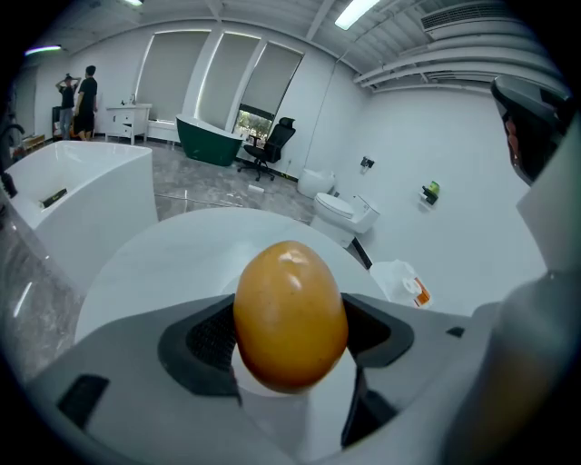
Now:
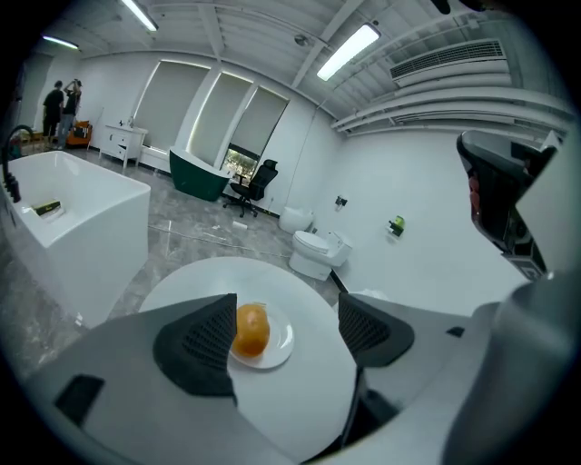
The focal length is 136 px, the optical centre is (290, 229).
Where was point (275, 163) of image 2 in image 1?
[292, 120]
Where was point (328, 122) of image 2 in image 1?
[350, 76]
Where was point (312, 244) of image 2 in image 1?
[336, 207]
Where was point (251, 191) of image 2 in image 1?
[267, 152]
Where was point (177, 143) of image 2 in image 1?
[184, 110]
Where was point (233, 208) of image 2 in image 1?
[248, 172]
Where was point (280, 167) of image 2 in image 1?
[297, 126]
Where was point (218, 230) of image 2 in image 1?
[234, 196]
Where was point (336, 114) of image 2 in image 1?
[359, 68]
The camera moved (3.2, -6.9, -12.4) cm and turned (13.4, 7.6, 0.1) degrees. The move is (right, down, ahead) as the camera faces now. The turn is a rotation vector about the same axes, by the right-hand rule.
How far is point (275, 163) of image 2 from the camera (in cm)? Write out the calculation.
Same point in image 1: (292, 120)
Lens distortion: too large to triangulate
Estimated depth: about 242.0 cm
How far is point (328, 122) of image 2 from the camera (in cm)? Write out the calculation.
Same point in image 1: (350, 76)
Lens distortion: too large to triangulate
Estimated depth: about 254.3 cm
